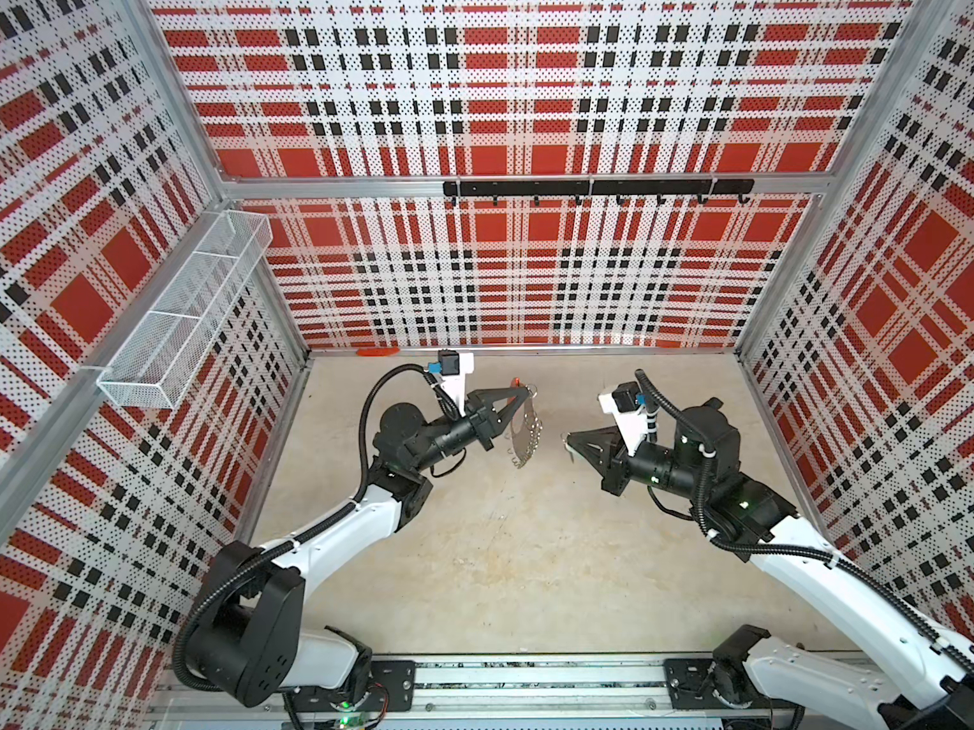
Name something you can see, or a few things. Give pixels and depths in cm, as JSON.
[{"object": "aluminium base rail", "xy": [485, 709], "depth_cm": 73.8}, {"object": "white wire mesh basket", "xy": [180, 328], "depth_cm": 75.8}, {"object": "black hook rail", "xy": [494, 189], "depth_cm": 90.9}]
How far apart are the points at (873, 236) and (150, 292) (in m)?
1.24
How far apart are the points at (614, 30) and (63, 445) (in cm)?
97.5
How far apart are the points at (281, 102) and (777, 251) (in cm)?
105.4
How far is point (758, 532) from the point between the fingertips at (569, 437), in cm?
27.5
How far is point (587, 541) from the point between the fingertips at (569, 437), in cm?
30.9
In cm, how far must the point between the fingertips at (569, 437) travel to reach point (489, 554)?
33.2
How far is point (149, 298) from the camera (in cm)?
72.6
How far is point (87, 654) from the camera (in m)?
0.63
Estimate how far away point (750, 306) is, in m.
1.18
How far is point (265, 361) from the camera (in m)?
1.13
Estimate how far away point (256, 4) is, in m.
0.72
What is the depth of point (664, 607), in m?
0.83
